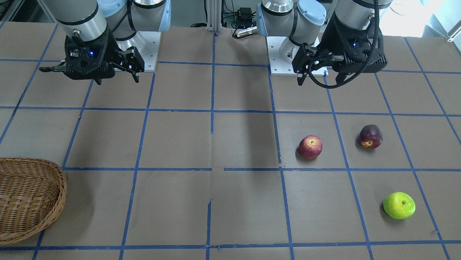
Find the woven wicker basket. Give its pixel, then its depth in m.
(32, 191), 0.771 m
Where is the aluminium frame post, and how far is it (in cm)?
(214, 7), 108.8 cm
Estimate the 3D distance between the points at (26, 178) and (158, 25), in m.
0.676
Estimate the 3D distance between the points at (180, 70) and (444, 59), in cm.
122.3
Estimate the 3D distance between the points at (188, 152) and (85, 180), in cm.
34.2
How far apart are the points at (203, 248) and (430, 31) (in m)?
3.058
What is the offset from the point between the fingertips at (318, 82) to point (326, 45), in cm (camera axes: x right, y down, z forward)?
-2.5, -4.7, -11.0
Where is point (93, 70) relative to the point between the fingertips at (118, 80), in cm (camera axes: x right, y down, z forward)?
3.3, 1.9, -17.6
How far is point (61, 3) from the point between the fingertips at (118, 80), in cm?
25.3
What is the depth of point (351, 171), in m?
0.870
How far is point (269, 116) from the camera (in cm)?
97.4
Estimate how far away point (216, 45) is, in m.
1.153
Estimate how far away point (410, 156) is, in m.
0.912
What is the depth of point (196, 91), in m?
1.021
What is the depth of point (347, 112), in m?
0.996
